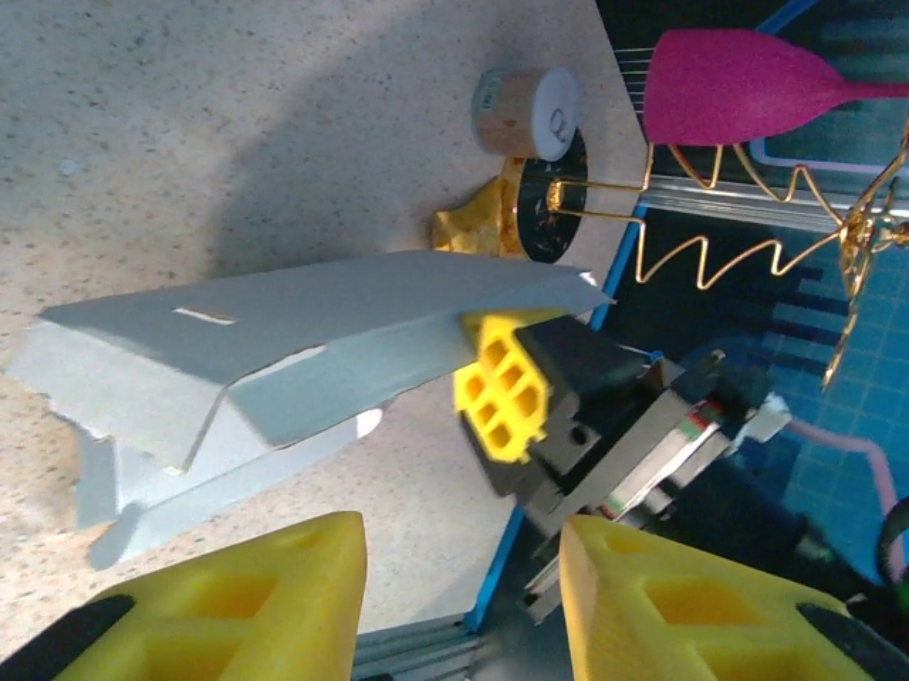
What's the z-distance of the small white roll from the camera in mm? Format: JSON

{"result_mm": 446}

Check which of the golden snack packet and the box is farther from the camera. Format: JSON

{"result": "golden snack packet"}

Ignore everything else; how wide is the small white roll in mm? Format: JSON

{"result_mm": 69}

How long is the small white roll in reality in mm? Format: JSON

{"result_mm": 99}

